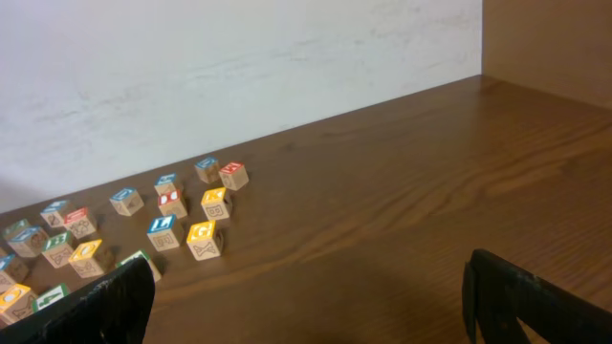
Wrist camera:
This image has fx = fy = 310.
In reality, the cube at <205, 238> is 3.8 centimetres wide.
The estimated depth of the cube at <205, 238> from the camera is 34.2 centimetres.
